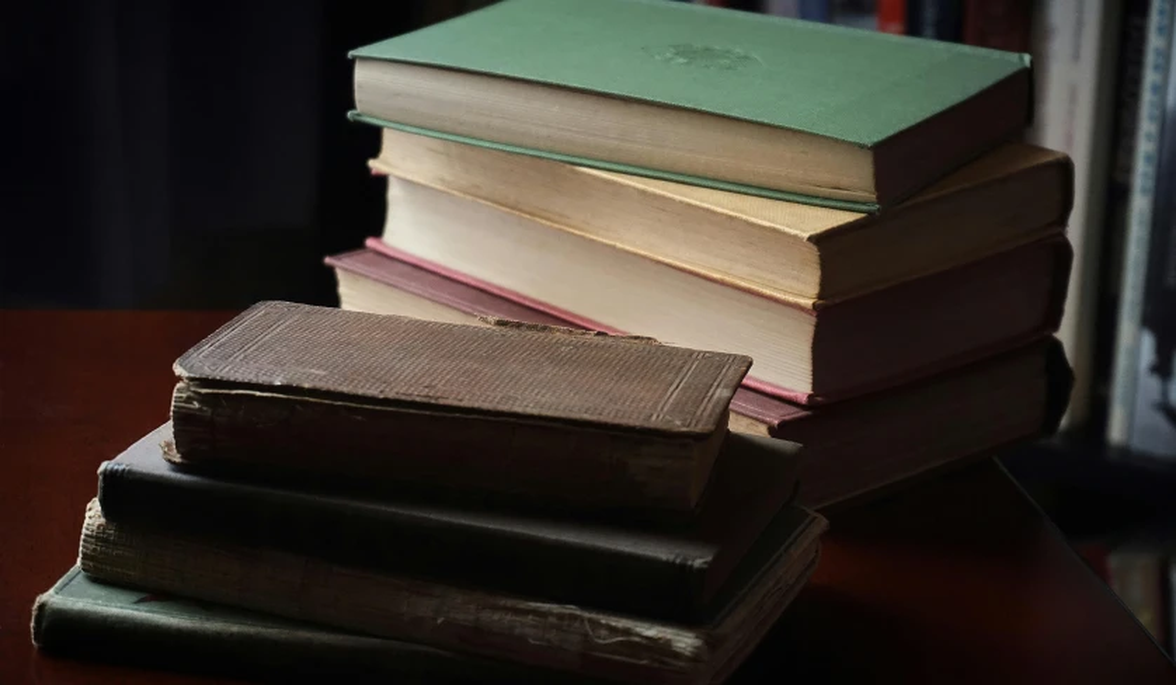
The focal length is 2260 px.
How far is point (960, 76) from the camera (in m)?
0.81
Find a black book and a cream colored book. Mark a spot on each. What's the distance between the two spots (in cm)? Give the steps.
Black book: at (475, 531), depth ≈ 61.7 cm
Cream colored book: at (764, 225), depth ≈ 73.2 cm
Difference in the image plane ≈ 12.6 cm
Depth difference = 73.2 - 61.7 = 11.5 cm
Total distance = √(difference in the image plane² + depth difference²) = √(12.6² + 11.5²) = 17.1 cm
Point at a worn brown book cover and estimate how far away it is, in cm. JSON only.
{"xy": [458, 407], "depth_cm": 62.0}
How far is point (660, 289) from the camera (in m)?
0.79
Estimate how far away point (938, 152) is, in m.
0.77
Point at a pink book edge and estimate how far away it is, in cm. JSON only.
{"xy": [747, 383], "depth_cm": 74.6}
